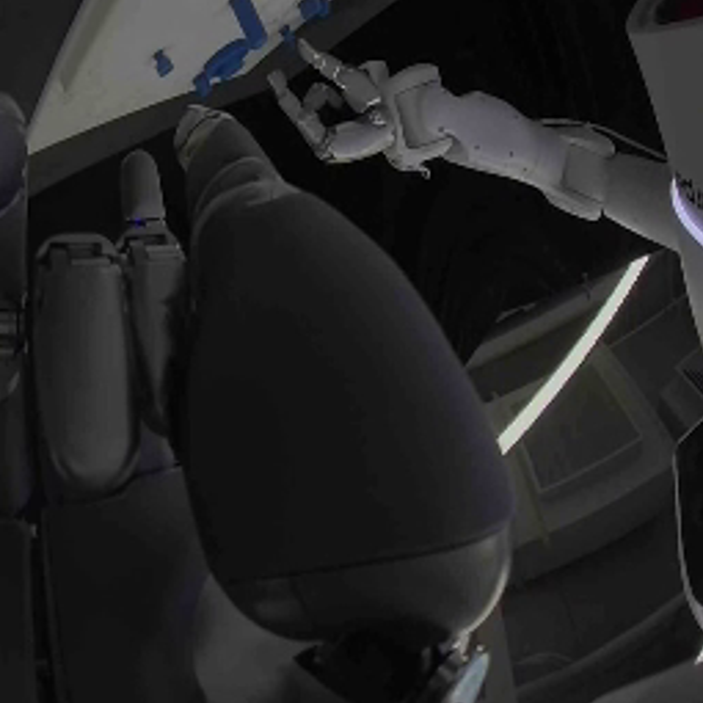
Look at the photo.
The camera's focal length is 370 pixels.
Camera-wise, point x=166, y=20 or point x=119, y=139, which is closer?
Point x=166, y=20.
How far back from the lens is point x=516, y=89?
1170 mm.
How far is point x=26, y=26 from where the picture was taken?
102 mm.
Hey, which is nearer the camera, point x=161, y=106 or point x=492, y=357?
Point x=161, y=106.
